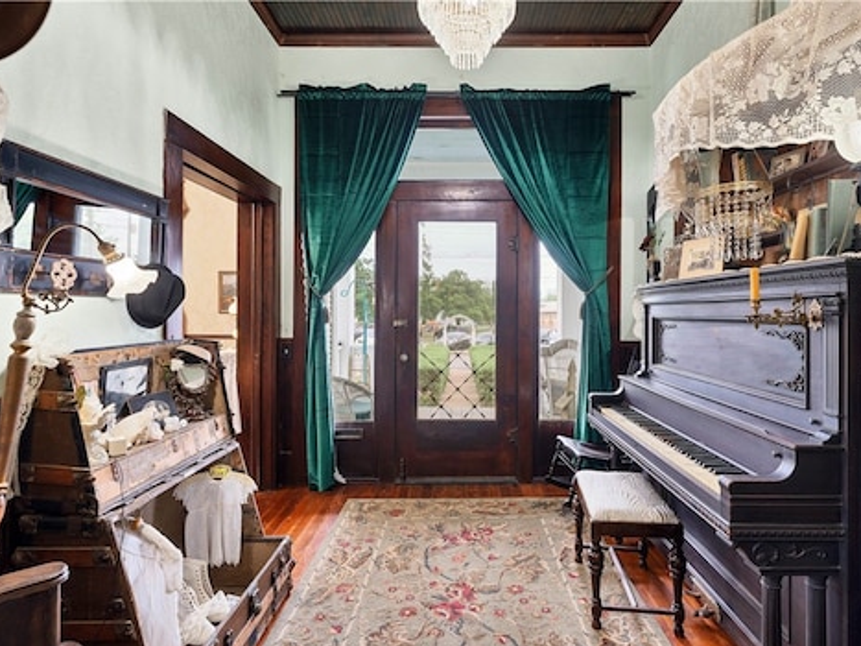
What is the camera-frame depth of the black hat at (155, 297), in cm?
233.2
